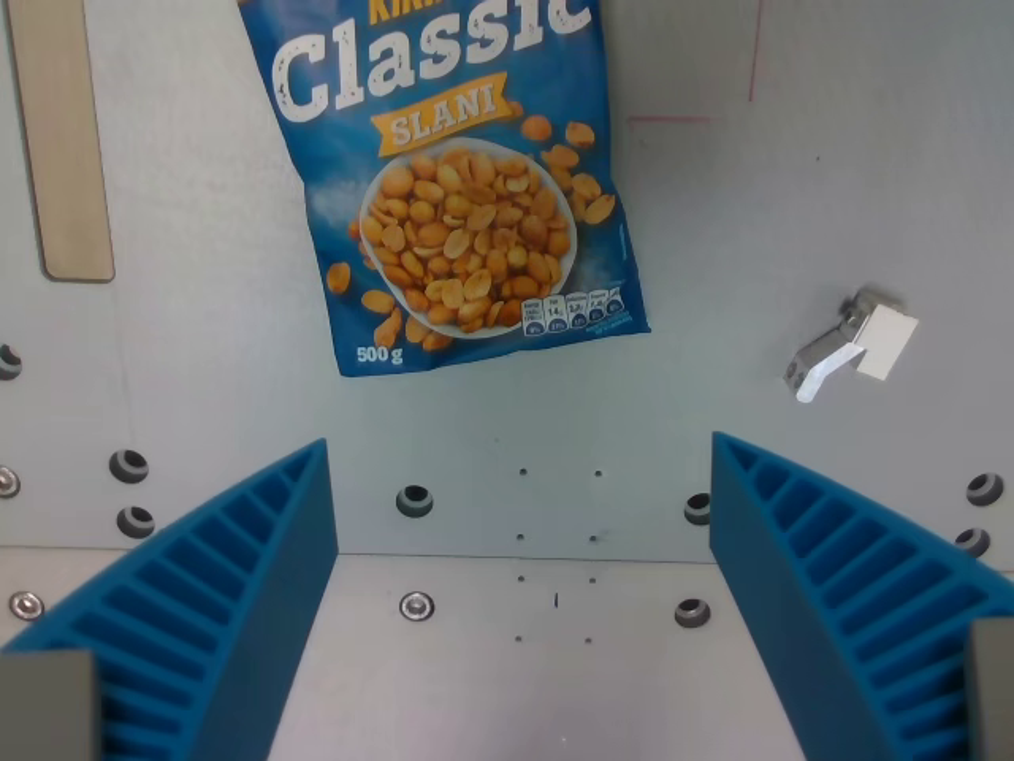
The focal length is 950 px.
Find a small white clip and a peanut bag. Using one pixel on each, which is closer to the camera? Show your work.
Small white clip: pixel (851, 346), depth ~ 40.6 cm
Peanut bag: pixel (460, 192), depth ~ 36.3 cm
Comparison: 36.3 < 40.6
Closer: peanut bag
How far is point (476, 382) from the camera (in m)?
0.428
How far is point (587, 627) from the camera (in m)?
0.473
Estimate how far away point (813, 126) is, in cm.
38.7
